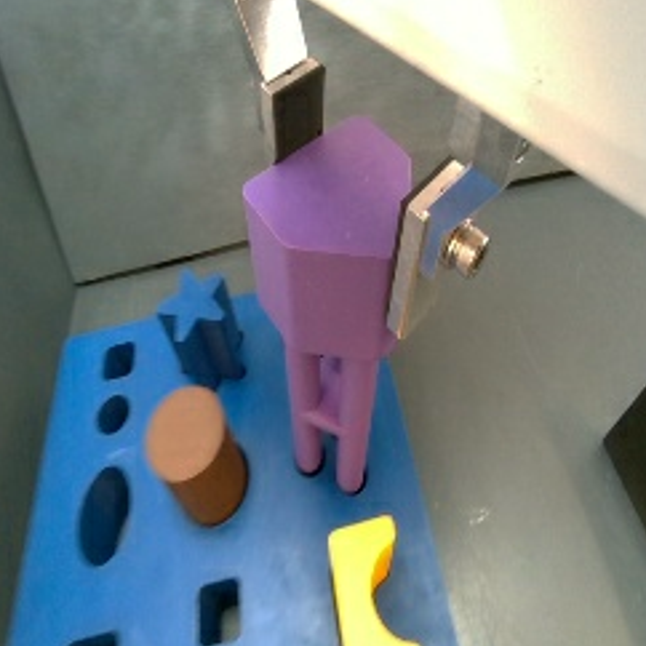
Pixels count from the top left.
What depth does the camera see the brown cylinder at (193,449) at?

20.7cm.

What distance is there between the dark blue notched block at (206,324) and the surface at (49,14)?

29.0cm.

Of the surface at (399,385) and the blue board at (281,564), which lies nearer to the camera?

The blue board at (281,564).

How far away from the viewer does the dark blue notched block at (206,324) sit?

24.8cm.

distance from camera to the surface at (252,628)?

21.3cm.

